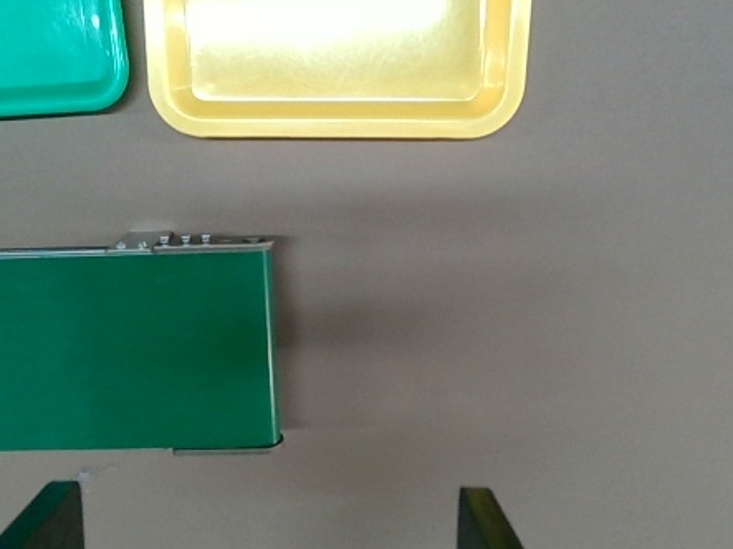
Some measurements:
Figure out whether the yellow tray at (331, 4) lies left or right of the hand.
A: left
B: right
B
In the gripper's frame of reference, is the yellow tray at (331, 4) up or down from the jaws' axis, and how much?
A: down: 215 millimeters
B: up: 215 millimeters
B
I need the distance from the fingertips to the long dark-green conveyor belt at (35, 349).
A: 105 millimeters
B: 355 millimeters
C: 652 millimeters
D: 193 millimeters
B
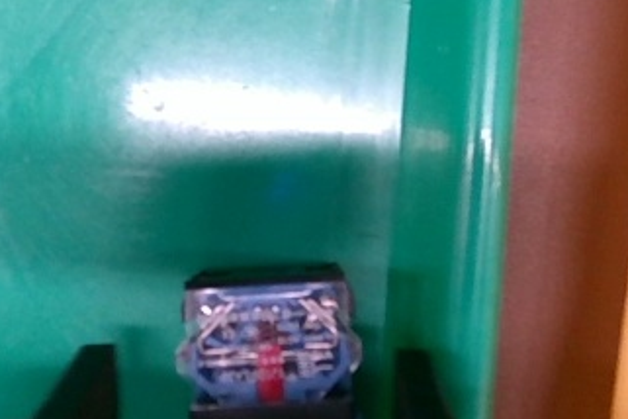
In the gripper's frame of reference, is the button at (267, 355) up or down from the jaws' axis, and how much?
up: 13 millimeters
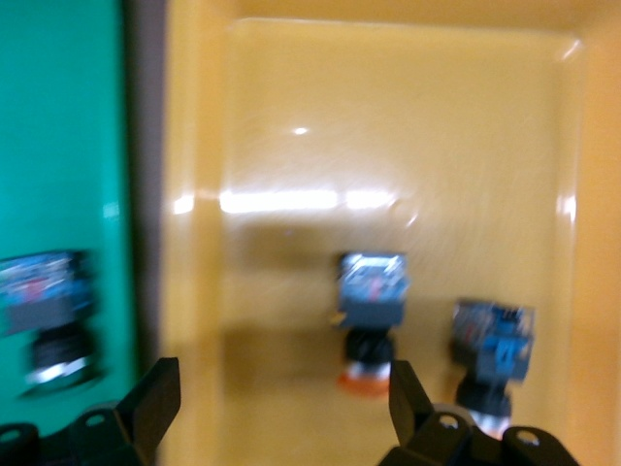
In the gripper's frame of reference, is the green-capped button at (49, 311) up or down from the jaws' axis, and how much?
up: 17 millimeters
